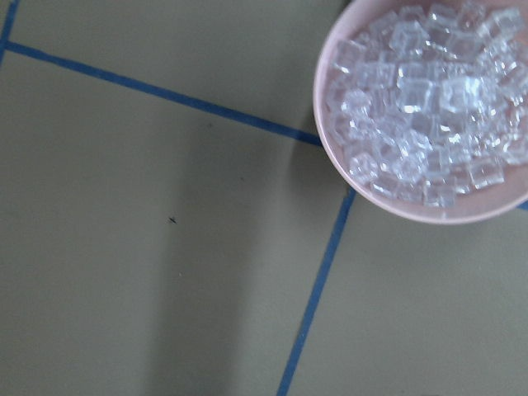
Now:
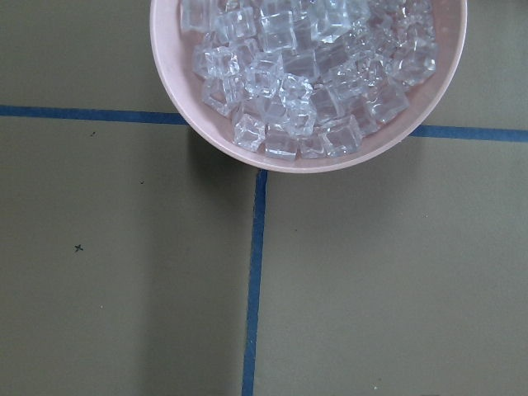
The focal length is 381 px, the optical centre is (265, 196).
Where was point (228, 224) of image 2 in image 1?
[309, 233]
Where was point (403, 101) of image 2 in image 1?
[500, 176]
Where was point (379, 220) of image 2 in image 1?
[438, 261]
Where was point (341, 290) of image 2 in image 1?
[390, 311]
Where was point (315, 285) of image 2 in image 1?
[369, 302]
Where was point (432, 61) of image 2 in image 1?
out of view
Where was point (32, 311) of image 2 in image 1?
[118, 265]
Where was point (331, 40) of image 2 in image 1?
[454, 111]
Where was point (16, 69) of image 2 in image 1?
[152, 48]
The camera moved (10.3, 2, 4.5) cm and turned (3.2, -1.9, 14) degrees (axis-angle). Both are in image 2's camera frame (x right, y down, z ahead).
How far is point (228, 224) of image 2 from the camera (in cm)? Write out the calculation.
In image 1: (309, 233)
Lens distortion: small
Corrected for the turn = (309, 233) rotated by (-3.2, 1.9, -14) degrees = (332, 241)
Parallax in x = 332 - 228 = 104 px
Pixels from centre = 332 - 265 = 67 px
Depth = (focal length × move right - pixels from centre × move ahead) / parallax = (381 × 10.3 - 67 × 4.5) / 104 = (3924.3 - 301.5) / 104 = 3622.8 / 104 = 34.8 cm
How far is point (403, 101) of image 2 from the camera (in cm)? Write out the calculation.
In image 1: (500, 176)
Lens distortion: small
Corrected for the turn = (500, 176) rotated by (-3.2, 1.9, -14) degrees = (507, 138)
Parallax in x = 507 - 403 = 104 px
Pixels from centre = 507 - 265 = 242 px
Depth = (focal length × move right - pixels from centre × move ahead) / parallax = (381 × 10.3 - 242 × 4.5) / 104 = (3924.3 - 1089) / 104 = 2835.3 / 104 = 27.3 cm
